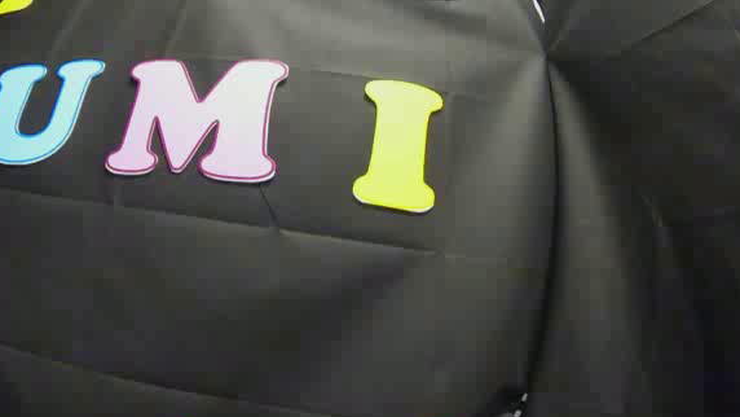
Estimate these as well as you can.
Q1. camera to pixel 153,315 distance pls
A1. 685 mm

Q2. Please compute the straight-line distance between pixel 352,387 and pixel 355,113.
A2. 603 mm

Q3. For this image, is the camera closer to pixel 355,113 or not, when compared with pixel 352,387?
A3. no

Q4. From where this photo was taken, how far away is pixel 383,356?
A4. 710 mm

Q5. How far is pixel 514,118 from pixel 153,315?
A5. 870 mm

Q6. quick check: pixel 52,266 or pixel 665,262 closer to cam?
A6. pixel 665,262

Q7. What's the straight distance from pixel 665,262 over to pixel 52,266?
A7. 1142 mm

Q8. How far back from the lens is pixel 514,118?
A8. 883 mm

